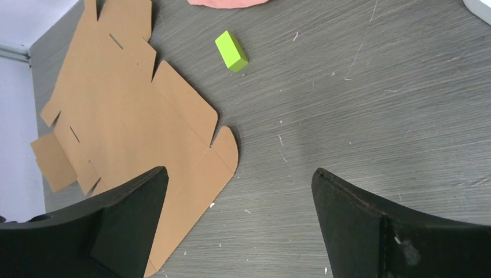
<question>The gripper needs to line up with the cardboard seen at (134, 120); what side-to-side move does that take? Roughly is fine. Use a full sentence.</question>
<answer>The lateral offset of the cardboard seen at (134, 120) from the gripper fingertips is 21 cm to the left.</answer>
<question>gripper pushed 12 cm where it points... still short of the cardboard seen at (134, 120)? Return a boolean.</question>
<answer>true</answer>
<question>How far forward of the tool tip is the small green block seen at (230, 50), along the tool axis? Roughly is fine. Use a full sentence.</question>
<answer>Counting only the direction the gripper points, the small green block seen at (230, 50) is ahead of the jaw tips by 24 cm.</answer>
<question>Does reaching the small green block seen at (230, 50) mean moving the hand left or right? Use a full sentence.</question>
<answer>To reach the small green block seen at (230, 50), the hand has to go left.</answer>
